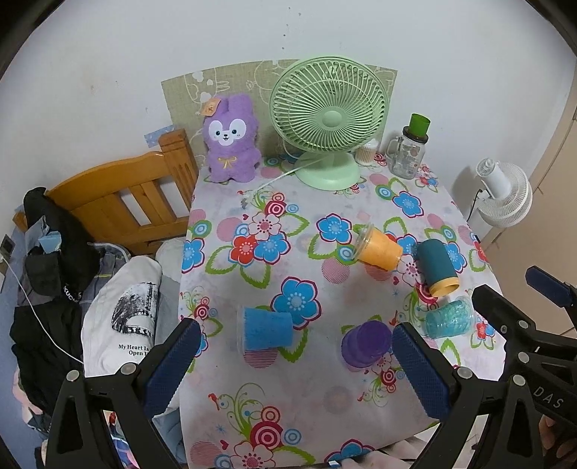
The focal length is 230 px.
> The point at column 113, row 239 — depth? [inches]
The depth is 28.5 inches.
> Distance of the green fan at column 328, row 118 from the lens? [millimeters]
The camera is 359 millimeters from the green fan at column 328, row 118.
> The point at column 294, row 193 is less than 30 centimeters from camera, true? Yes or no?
No
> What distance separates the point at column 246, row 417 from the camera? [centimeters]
Somewhere near 26.5 centimeters.
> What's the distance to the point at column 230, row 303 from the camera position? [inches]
The depth is 15.1 inches.
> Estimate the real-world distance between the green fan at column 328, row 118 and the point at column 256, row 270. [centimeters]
I'd say 30.6 centimeters.
